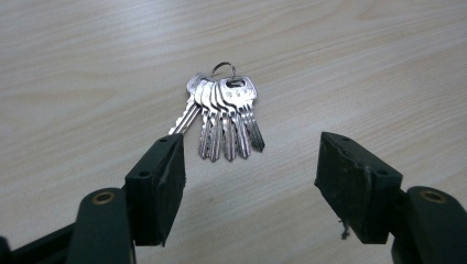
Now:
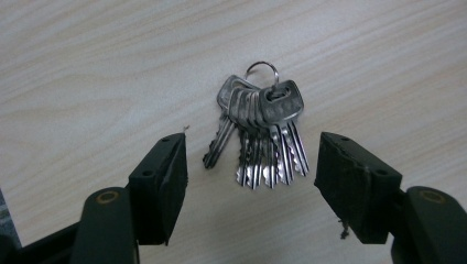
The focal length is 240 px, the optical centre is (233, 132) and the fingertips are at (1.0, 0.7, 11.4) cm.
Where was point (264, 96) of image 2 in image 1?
[224, 83]
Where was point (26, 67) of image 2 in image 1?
[35, 65]
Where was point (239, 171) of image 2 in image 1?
[202, 146]
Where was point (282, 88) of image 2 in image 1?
[239, 80]
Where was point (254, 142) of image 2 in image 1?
[215, 121]
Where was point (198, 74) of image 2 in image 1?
[173, 72]
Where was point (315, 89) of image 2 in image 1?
[267, 87]
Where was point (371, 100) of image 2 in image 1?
[314, 96]
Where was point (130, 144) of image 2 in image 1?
[108, 122]
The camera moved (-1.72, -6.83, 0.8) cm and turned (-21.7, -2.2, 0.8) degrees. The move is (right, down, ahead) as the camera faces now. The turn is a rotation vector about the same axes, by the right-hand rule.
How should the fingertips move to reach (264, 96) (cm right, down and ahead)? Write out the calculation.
Same point in image 1: (224, 83)
Lens distortion: small
Corrected for the turn = (224, 83) rotated by (21.7, 2.2, -0.8) degrees = (231, -25)
Parallax in y = -25 − 96 = -121 px
Pixels from centre = -25 − 132 = -157 px
Depth = (focal length × move down − pixels from centre × move ahead) ÷ parallax = (240 × (-6.83) − (-157) × 0.8) ÷ (-121) = (-1639.2 − (-125.6)) ÷ (-121) = -1513.6 ÷ (-121) = 12.5 cm
Right of the camera = (x − centre x) × depth ÷ focal length = (264 − 233) × 12.5 ÷ 240 = 1.6 cm
Down from the camera = (y − centre y) × depth ÷ focal length = (96 − 132) × 12.5 ÷ 240 = -1.9 cm
From the fingertips = (right, down, depth) − fingertips = (1.6, -1.9, 12.5) − (1.0, 0.7, 11.4) = (0.6, -2.6, 1.1) cm
Between the fingers? no
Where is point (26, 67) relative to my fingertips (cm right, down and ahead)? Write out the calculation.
Same point in image 1: (35, 65)
Lens distortion: small
Corrected for the turn = (35, 65) rotated by (21.7, 2.2, -0.8) degrees = (11, -42)
Parallax in y = -42 − 67 = -109 px
Pixels from centre = -42 − 132 = -174 px
Depth = (focal length × move down − pixels from centre × move ahead) ÷ parallax = (240 × (-6.83) − (-174) × 0.8) ÷ (-109) = (-1639.2 − (-139.2)) ÷ (-109) = -1500 ÷ (-109) = 13.8 cm
Right of the camera = (x − centre x) × depth ÷ focal length = (26 − 233) × 13.8 ÷ 240 = -11.9 cm
Down from the camera = (y − centre y) × depth ÷ focal length = (67 − 132) × 13.8 ÷ 240 = -3.7 cm
From the fingertips = (right, down, depth) − fingertips = (-11.9, -3.7, 13.8) − (1.0, 0.7, 11.4) = (-12.9, -4.4, 2.4) cm
Between the fingers? no
